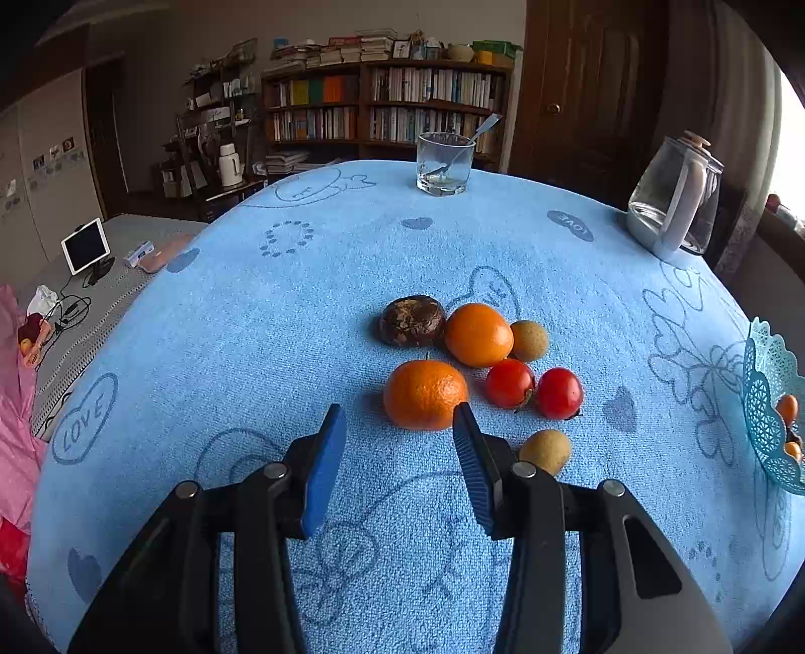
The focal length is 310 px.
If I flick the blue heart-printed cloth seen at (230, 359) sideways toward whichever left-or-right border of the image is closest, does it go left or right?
left

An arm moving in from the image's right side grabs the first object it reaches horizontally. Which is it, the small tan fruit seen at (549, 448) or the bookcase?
the small tan fruit

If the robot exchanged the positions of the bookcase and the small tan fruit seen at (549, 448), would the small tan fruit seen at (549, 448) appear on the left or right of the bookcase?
left

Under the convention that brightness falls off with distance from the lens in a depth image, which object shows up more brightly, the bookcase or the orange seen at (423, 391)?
the orange

